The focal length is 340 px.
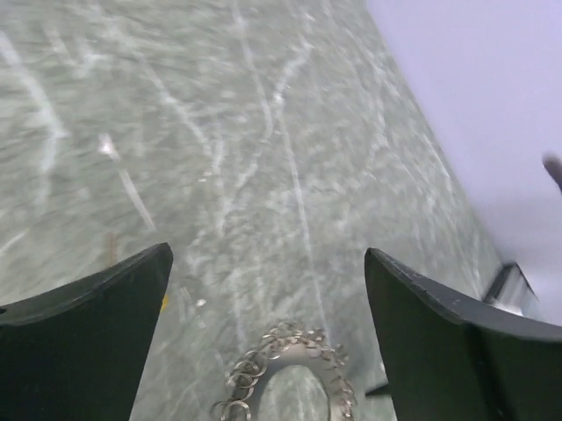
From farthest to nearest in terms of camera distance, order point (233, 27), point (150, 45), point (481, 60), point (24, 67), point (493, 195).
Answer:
point (493, 195), point (481, 60), point (233, 27), point (150, 45), point (24, 67)

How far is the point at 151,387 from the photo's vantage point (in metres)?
0.266

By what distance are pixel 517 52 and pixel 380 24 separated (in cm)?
27.3

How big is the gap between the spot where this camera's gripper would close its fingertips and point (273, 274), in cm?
22.0

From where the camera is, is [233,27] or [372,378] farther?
[233,27]

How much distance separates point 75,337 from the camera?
0.272 feet

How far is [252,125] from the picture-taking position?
414mm

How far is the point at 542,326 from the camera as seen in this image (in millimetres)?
70

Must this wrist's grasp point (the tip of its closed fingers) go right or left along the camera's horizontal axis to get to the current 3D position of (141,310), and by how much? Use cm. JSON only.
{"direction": "left", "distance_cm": 4.3}

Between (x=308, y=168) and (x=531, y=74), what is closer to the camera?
(x=308, y=168)

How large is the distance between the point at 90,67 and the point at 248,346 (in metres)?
0.301

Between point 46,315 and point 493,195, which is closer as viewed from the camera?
point 46,315

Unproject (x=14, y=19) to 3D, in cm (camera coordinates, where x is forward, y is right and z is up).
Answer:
(29.3, -22.8, 16.6)

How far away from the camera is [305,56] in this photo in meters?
0.520

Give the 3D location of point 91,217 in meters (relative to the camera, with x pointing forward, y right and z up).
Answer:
(0.280, -0.154, -0.004)

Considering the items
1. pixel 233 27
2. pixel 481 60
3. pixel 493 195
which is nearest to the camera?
pixel 233 27

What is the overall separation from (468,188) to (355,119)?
32.9 centimetres

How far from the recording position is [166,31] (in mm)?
383

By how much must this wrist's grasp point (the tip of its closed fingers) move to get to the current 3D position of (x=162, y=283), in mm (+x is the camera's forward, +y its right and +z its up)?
(-6, -43, -12)

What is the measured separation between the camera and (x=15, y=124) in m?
0.269

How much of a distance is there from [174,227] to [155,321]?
19.0 cm

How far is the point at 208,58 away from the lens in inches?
16.02

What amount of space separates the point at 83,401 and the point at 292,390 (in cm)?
28.4

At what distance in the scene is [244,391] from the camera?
1.008 ft

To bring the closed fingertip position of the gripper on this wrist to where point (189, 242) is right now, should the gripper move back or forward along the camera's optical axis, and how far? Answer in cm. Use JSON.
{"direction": "forward", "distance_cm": 17.2}

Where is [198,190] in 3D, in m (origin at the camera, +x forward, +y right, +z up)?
(0.344, -0.081, 0.022)

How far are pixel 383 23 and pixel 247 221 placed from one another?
609mm
